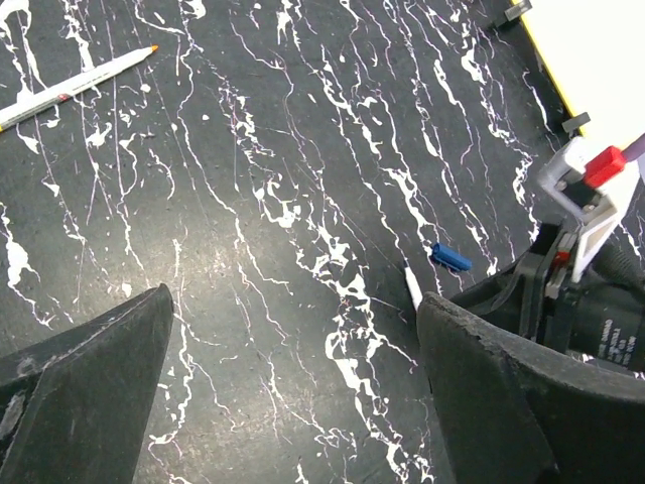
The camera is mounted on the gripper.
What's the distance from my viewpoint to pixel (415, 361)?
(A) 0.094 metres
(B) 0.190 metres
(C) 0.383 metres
(C)

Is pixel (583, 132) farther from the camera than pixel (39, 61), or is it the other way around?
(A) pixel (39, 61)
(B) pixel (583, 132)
(B)

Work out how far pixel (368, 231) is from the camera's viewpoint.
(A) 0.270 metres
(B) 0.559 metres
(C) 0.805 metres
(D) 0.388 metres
(D)

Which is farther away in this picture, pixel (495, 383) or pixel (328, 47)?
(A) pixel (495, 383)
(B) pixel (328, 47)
(B)

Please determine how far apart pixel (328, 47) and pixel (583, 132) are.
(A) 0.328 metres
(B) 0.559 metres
(A)

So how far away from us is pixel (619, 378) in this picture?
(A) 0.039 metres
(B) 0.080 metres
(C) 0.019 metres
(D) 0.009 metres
(B)

